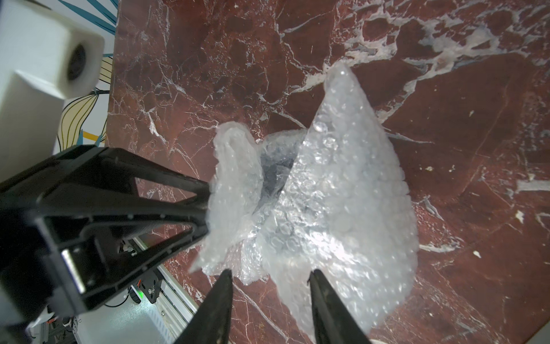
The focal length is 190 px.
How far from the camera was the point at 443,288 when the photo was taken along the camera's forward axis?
17.7 centimetres

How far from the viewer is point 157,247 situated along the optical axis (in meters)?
0.123

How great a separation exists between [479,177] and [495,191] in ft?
0.045

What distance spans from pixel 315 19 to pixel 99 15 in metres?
0.580

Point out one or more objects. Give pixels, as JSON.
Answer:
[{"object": "mug", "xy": [273, 172]}]

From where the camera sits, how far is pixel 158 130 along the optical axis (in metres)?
0.399

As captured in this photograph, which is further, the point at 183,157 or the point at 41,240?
the point at 183,157

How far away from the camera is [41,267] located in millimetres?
91

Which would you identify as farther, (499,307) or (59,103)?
(499,307)

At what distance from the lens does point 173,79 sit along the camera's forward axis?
365mm

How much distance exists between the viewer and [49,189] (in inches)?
3.60

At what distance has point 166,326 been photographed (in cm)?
41.0

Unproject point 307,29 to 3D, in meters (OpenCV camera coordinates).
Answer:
(0.044, -0.155, 0.229)

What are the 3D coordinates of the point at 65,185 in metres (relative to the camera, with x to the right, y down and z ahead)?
(-0.102, 0.007, 0.096)

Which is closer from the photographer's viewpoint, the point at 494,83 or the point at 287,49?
the point at 494,83

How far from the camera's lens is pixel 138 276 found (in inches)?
4.58

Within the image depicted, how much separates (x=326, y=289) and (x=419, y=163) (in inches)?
6.47
